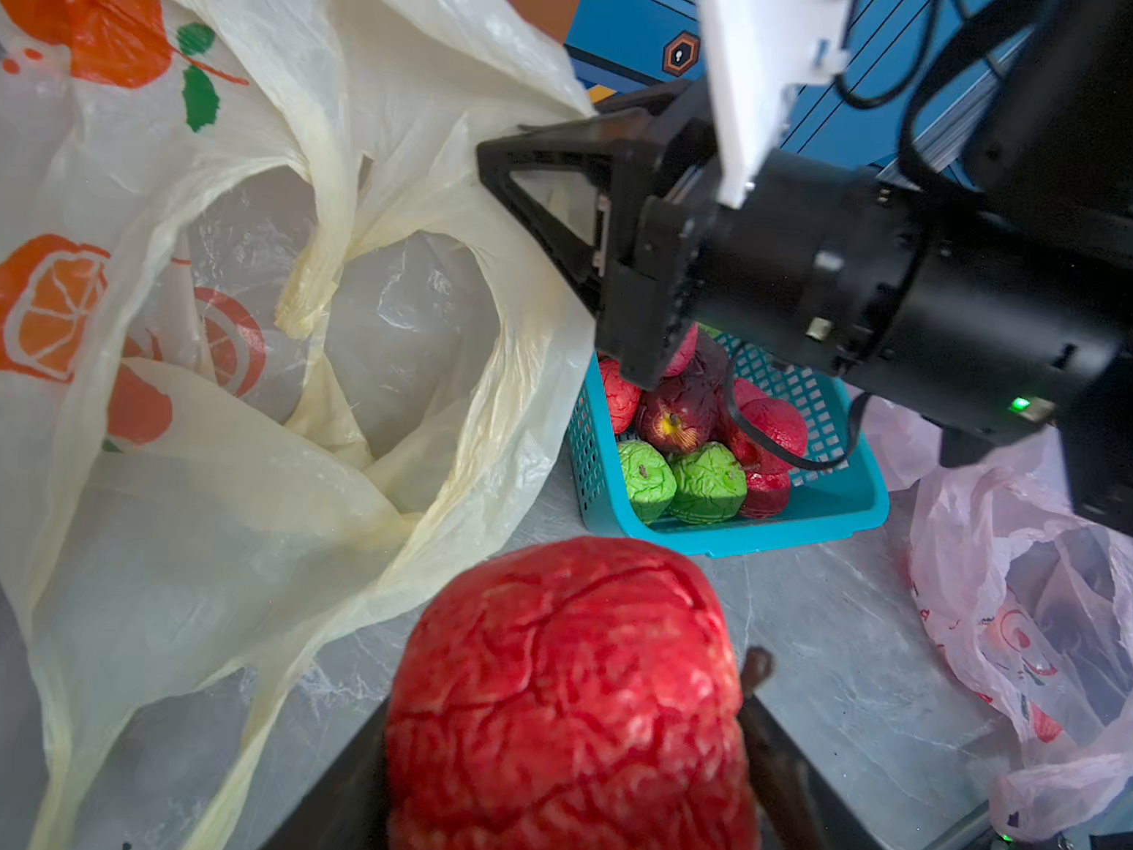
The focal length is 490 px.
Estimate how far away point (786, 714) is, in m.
0.403
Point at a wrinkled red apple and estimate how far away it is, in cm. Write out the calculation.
Pixel: (674, 410)
Opposite edges: (638, 417), (716, 412)
Span in the image = sqrt((716 - 638)**2 + (417 - 412)**2) = 78 px
Real span ~ 6.5 cm
Depth = focal length * real span / span in the image = 490 * 6.5 / 78 = 40.8 cm
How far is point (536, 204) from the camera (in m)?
0.180
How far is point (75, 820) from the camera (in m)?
0.221
